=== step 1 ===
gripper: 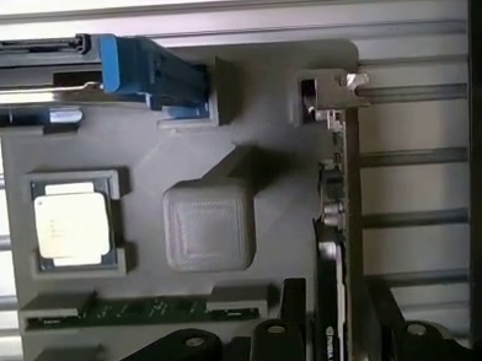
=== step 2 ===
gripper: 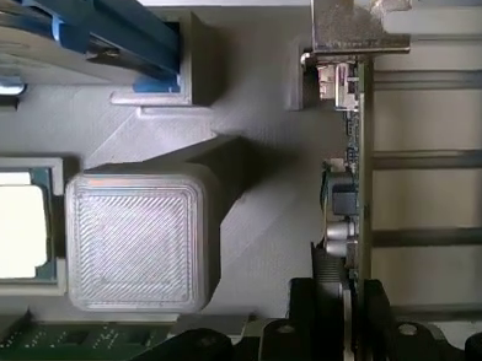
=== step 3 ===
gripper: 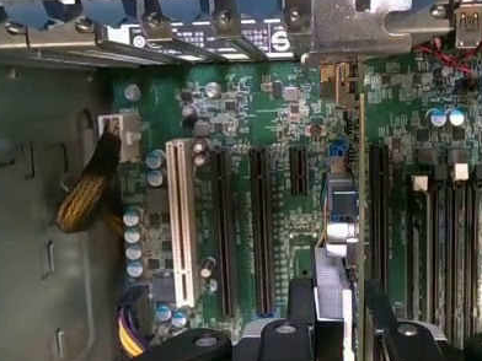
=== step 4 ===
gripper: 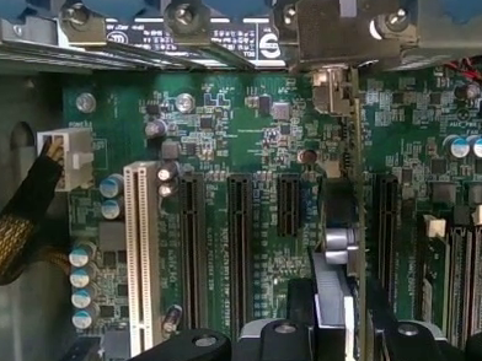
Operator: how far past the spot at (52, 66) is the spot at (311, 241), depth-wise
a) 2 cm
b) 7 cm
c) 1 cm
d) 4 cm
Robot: d
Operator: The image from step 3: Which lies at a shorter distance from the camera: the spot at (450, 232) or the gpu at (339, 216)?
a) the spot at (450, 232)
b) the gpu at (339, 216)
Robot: b
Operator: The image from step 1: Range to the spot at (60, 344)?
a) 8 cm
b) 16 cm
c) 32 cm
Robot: c
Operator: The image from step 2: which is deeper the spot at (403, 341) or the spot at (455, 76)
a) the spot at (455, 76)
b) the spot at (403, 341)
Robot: a
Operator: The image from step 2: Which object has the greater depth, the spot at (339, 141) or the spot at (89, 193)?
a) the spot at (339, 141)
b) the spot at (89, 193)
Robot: a
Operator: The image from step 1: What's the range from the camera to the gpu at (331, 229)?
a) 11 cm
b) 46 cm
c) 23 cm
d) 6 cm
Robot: c
